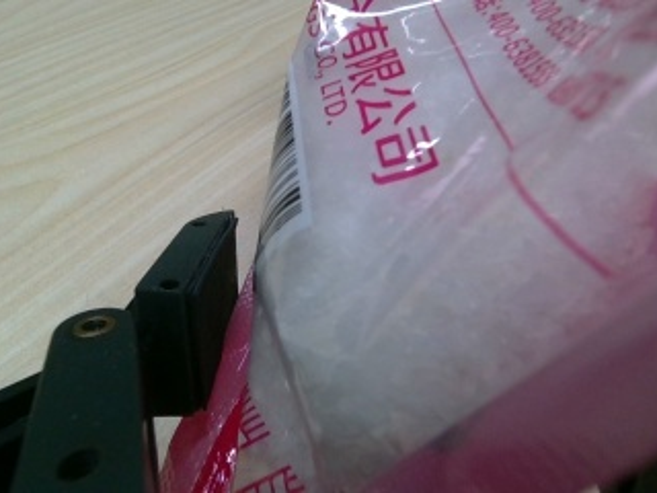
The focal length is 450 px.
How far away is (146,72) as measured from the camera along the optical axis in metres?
0.208

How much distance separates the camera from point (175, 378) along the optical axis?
2.95 inches

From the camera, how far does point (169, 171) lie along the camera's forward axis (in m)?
0.172

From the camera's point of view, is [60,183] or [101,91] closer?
[60,183]

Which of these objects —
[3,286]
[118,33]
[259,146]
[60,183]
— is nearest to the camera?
[3,286]

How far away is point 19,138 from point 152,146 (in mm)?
50

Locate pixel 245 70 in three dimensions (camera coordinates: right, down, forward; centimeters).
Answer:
(-4.2, -8.8, 22.2)

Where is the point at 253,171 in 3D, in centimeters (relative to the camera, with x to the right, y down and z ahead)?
(-3.0, -3.0, 17.9)

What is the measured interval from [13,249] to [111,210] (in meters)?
0.032

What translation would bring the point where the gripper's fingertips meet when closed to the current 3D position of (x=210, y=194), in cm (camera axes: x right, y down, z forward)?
(-5.4, -2.6, 5.5)

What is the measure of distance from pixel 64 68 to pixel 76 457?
0.683ft

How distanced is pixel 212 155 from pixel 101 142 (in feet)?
0.144

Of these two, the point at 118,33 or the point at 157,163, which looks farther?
the point at 118,33

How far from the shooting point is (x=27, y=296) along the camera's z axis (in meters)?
0.132

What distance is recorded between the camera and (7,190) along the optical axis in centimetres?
15.4

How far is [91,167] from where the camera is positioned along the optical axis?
0.167 meters

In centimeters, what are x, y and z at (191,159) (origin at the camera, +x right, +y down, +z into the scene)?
(-5.5, -3.5, 17.8)

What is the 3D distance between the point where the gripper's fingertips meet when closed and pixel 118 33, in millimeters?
199

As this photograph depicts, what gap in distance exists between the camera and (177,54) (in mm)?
221

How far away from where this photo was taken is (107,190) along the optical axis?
0.162 meters

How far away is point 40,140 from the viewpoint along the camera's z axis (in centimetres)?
17.1

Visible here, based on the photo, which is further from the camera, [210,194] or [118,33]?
[118,33]

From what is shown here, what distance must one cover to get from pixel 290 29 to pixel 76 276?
0.611 feet

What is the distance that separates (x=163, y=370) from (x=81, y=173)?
0.120 metres

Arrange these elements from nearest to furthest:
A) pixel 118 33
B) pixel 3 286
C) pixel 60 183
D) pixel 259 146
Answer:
pixel 3 286, pixel 60 183, pixel 259 146, pixel 118 33
